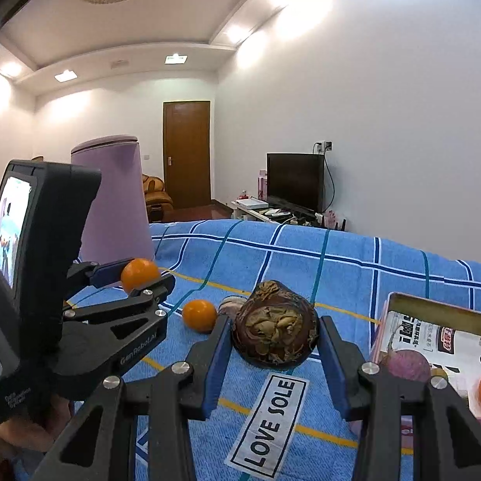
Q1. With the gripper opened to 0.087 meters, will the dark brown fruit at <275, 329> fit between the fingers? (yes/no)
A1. Yes

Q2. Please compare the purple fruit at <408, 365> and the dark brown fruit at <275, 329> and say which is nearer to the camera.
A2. The dark brown fruit

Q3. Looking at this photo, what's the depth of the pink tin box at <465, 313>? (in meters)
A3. 0.203 meters

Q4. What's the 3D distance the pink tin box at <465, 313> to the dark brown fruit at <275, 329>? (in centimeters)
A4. 24.3 centimeters

